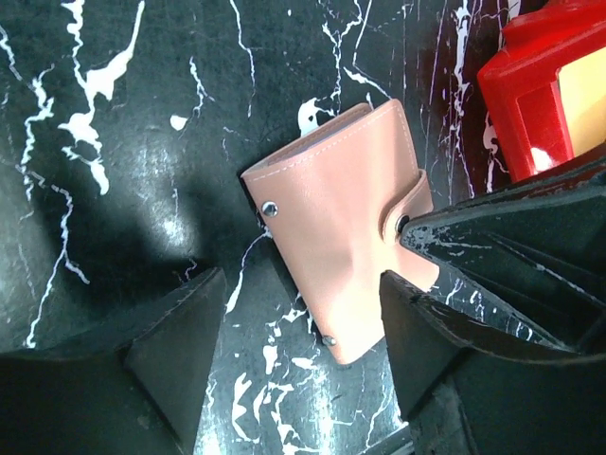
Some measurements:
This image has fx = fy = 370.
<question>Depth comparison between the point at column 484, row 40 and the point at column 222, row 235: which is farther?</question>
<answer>The point at column 484, row 40</answer>
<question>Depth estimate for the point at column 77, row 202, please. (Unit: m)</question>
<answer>Approximately 0.122 meters</answer>
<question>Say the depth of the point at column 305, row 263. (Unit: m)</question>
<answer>Approximately 0.158 meters</answer>
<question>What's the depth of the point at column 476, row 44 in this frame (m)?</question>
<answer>Approximately 0.206 meters</answer>
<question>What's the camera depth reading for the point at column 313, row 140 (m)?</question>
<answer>Approximately 0.155 meters</answer>
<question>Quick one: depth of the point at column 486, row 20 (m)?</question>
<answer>Approximately 0.206 meters</answer>
